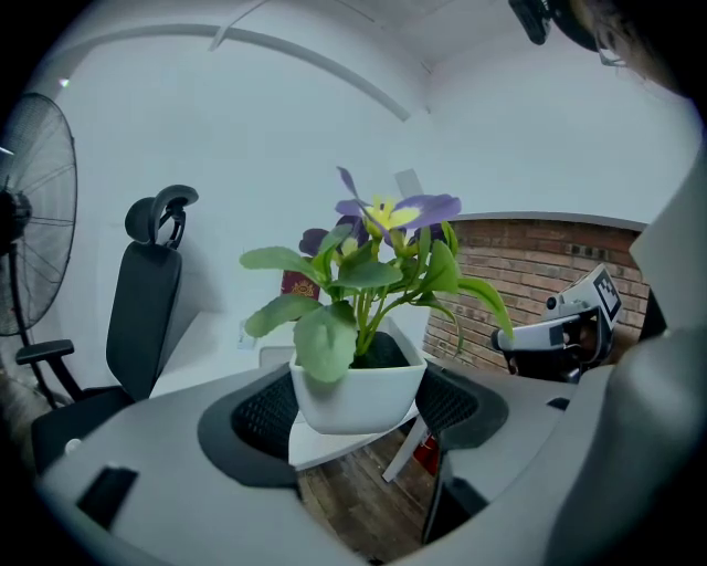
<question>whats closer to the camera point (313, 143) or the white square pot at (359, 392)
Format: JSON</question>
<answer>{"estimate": "white square pot at (359, 392)"}</answer>
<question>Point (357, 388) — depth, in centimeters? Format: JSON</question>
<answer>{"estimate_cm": 6.7}</answer>
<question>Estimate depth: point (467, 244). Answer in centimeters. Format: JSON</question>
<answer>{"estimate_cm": 82.8}</answer>
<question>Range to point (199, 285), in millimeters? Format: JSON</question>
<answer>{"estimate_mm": 487}</answer>
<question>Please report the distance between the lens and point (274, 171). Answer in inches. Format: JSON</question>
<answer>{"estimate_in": 21.8}</answer>
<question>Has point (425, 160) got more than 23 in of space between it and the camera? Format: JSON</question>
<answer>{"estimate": true}</answer>
